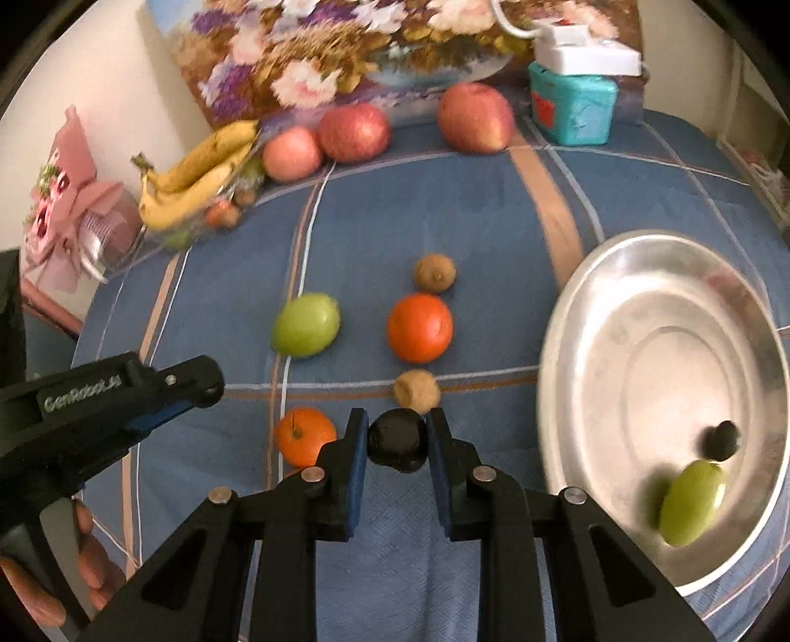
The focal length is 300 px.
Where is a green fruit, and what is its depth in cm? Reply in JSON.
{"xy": [308, 322], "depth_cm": 17.8}
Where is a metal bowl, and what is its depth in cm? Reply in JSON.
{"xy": [615, 431], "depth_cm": 13.2}
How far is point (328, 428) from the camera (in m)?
0.16
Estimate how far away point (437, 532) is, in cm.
13.8
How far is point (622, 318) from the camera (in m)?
0.15
